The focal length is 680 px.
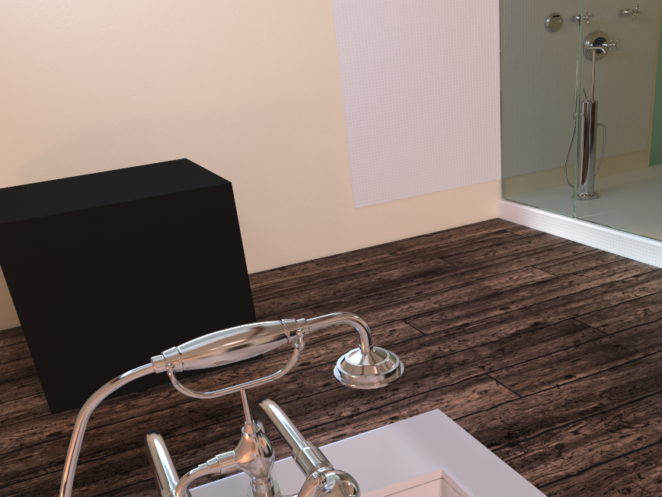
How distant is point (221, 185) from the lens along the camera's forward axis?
2.57 m

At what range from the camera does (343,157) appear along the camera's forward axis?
157 inches

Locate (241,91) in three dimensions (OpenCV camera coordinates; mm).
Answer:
(-476, -833, 3642)

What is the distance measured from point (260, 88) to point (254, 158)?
1.24 ft

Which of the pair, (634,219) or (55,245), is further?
(634,219)

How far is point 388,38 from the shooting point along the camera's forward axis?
3.90 meters

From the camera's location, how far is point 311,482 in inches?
25.9

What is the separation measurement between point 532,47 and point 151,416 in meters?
2.93

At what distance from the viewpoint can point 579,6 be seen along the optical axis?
3.58m

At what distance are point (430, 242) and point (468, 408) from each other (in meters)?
1.95

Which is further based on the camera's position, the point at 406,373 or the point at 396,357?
the point at 406,373

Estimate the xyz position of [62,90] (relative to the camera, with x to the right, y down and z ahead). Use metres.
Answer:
(-1.30, -0.76, 3.28)

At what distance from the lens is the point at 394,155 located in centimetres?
411

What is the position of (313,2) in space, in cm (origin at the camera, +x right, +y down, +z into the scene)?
(-10, -131, 369)

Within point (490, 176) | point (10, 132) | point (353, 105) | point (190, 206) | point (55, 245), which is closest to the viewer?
point (55, 245)

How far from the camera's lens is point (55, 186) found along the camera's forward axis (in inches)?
114

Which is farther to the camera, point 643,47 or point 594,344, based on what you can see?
point 643,47

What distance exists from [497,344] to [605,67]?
5.39ft

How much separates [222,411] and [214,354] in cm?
197

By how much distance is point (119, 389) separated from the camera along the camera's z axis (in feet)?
8.68

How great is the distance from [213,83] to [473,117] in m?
1.65

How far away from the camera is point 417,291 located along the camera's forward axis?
3.42m

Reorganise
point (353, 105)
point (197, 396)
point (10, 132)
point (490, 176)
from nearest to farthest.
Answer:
point (197, 396), point (10, 132), point (353, 105), point (490, 176)
